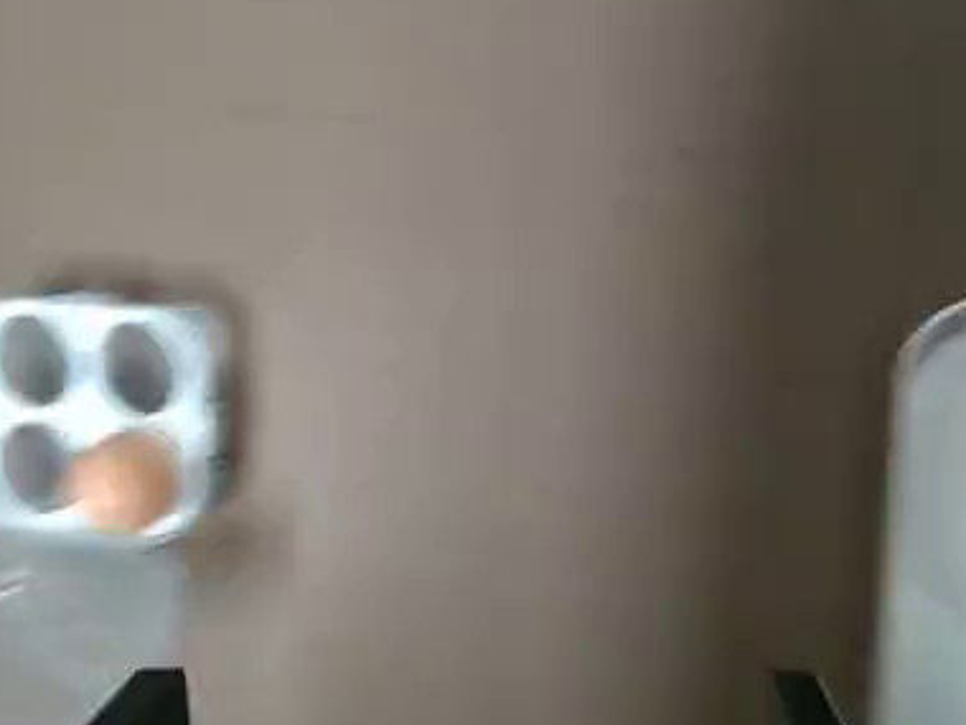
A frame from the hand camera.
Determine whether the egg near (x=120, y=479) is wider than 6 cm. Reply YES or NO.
NO
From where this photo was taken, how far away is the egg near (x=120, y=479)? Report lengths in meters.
Its depth is about 0.399 m.
